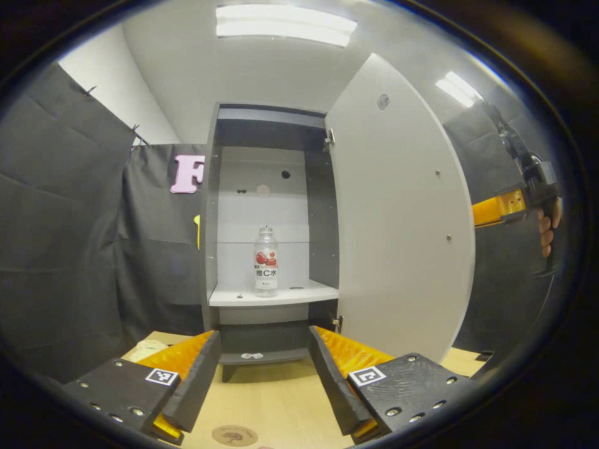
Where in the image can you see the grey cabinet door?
[399,218]

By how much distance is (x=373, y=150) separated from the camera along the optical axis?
401 millimetres

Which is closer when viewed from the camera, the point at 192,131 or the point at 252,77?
the point at 252,77

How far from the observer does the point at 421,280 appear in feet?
0.90

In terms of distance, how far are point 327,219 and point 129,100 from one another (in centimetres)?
285.1

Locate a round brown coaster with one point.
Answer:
(234, 434)

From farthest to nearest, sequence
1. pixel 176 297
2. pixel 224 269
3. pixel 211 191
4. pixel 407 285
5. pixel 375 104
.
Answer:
pixel 176 297 → pixel 224 269 → pixel 211 191 → pixel 375 104 → pixel 407 285

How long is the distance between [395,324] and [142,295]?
47.16 inches

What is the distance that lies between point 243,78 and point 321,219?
109.15 inches

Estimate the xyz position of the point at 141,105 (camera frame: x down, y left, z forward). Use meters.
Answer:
(-1.959, 2.054, 1.630)

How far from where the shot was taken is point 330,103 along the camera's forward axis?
2.57 m

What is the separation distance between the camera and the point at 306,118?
0.62 m

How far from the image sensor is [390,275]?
351 millimetres

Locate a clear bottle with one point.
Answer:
[266, 260]

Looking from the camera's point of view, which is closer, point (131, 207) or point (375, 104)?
point (375, 104)

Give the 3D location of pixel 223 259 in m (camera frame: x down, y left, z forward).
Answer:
(0.151, 0.284, 0.706)

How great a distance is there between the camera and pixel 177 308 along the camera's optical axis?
2.874 ft

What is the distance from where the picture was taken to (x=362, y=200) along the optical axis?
1.493 feet

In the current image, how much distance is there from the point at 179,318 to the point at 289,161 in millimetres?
1136

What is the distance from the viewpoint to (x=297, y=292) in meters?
0.55
